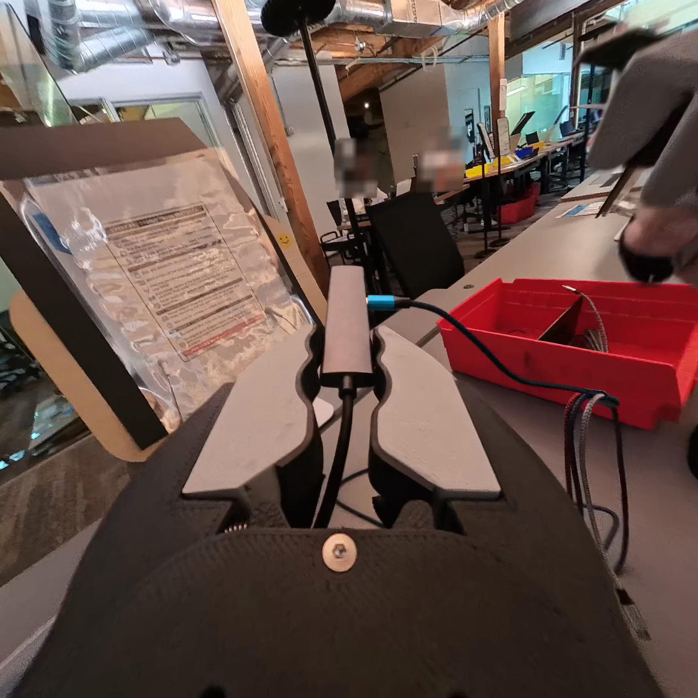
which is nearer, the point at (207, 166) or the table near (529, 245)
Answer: The point at (207, 166)
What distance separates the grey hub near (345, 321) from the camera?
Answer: 13 centimeters
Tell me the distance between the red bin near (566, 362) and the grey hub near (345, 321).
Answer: 36 centimeters
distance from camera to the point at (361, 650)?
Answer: 4 centimeters
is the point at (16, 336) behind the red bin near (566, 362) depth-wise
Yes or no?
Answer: Yes
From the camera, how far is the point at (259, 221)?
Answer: 44 centimeters
